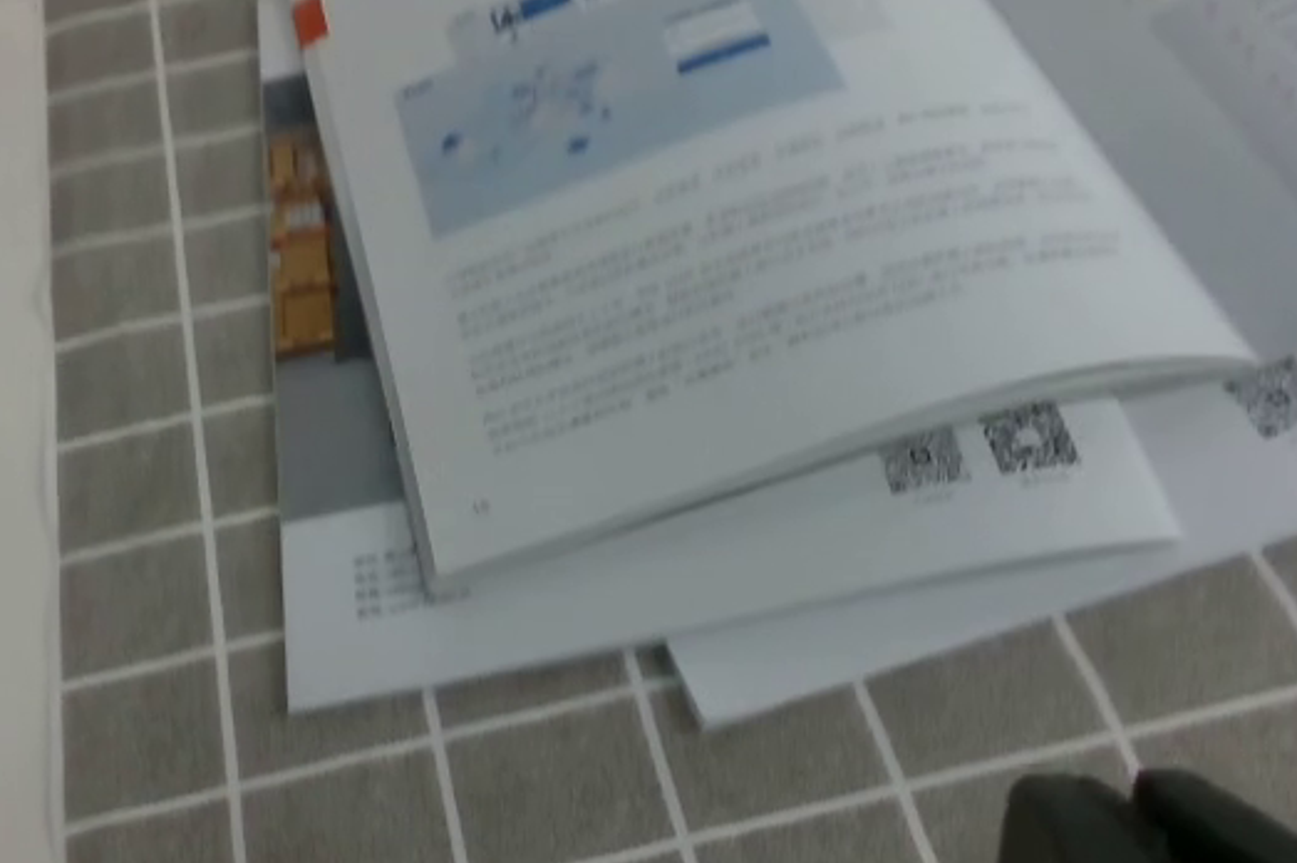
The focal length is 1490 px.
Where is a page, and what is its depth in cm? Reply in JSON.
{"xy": [712, 174], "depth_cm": 40.9}
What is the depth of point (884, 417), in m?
0.357
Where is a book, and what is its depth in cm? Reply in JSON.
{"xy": [1042, 479], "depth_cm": 36.1}
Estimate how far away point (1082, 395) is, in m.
0.376
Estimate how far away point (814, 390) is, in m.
0.364
